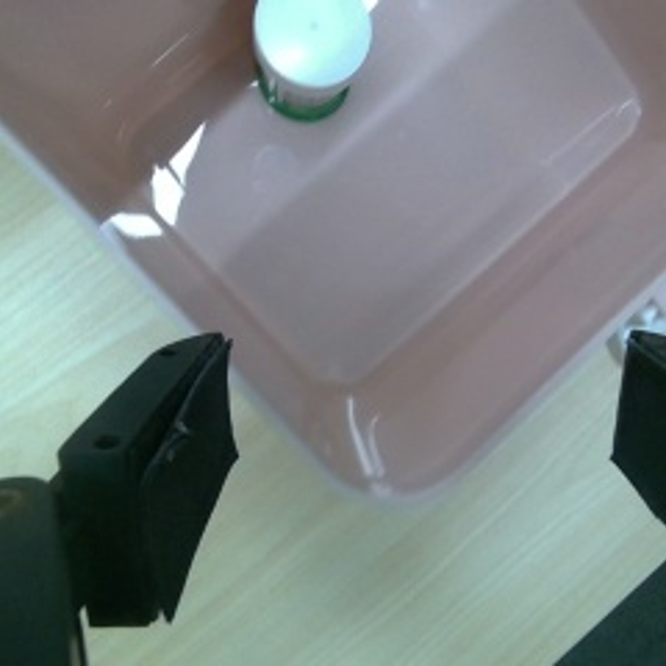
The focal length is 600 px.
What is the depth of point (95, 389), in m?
0.255
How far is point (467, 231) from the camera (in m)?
0.274
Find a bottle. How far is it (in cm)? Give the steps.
Pixel: (312, 48)
Edge pixels: (256, 61), (364, 61)
Span in the image = 364 - 256 = 108 px
Actual span ≈ 3.7 cm
Depth = focal length × actual span / span in the image = 600 × 3.7 / 108 = 20.6 cm
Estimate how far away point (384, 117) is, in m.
0.263
